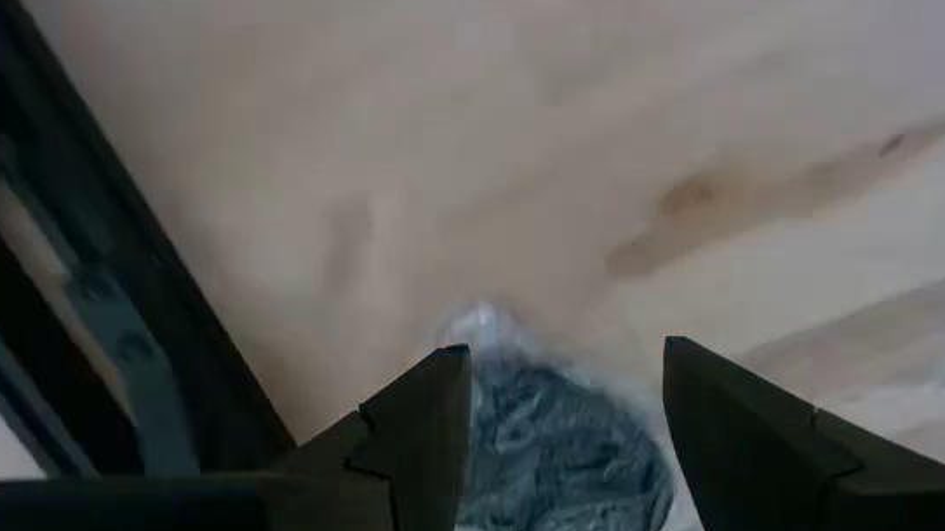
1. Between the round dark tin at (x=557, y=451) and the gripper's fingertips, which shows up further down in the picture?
The round dark tin at (x=557, y=451)
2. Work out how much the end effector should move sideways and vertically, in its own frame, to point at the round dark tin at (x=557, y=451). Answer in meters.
Right: 0.01 metres and down: 0.07 metres
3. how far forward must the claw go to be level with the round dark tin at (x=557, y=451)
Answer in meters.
0.06 metres
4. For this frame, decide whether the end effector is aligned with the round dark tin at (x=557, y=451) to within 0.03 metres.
No
